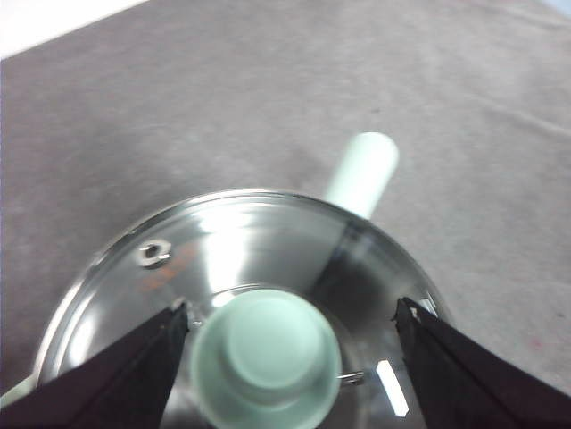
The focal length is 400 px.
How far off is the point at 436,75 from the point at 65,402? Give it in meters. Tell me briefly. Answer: As the crow flies, the point at 65,402 to the point at 436,75 is 0.482 meters.
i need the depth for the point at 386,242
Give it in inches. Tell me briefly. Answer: From the viewpoint of this photo, the point at 386,242 is 7.0 inches away.
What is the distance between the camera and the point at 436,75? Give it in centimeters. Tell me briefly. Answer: The point at 436,75 is at a depth of 46.5 centimeters.
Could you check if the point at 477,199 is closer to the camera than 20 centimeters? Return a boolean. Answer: false
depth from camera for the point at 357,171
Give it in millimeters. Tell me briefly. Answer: The depth of the point at 357,171 is 238 millimeters.
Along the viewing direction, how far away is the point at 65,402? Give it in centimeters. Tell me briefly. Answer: The distance from the camera to the point at 65,402 is 7.4 centimeters.
